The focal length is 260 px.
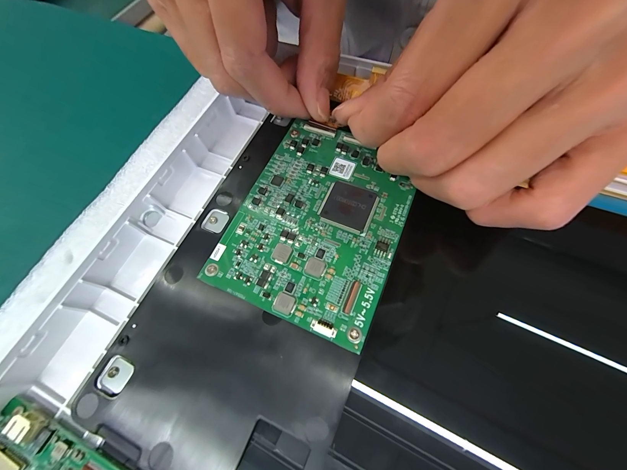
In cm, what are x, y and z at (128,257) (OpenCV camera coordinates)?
(-8.7, 1.1, 12.3)

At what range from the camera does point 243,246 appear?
0.366ft

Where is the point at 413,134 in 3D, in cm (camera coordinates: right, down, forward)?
(3.2, -3.2, 8.5)

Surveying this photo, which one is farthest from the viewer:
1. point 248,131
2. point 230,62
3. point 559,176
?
point 248,131

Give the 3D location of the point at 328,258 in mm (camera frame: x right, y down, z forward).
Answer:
(6, 10, 107)

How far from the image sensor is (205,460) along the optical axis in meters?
0.08

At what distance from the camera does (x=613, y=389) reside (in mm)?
1076

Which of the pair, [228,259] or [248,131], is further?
[248,131]

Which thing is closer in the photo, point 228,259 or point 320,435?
point 320,435

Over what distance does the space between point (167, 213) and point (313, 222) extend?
76mm

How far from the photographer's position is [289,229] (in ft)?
0.37

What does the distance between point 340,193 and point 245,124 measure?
79mm

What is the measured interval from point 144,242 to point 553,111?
16.3cm

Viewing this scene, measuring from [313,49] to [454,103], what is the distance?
0.242ft

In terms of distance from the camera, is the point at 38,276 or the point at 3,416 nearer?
the point at 3,416

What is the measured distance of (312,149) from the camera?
0.13 metres

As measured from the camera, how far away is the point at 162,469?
0.09m

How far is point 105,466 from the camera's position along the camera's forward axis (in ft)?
0.29

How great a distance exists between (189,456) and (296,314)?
0.06 meters

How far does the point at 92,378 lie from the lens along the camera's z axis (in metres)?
0.10

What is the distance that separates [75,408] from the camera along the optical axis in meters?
0.09

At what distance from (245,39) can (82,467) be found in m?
0.16

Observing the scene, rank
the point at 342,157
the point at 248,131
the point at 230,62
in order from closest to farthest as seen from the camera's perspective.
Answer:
the point at 230,62 → the point at 342,157 → the point at 248,131
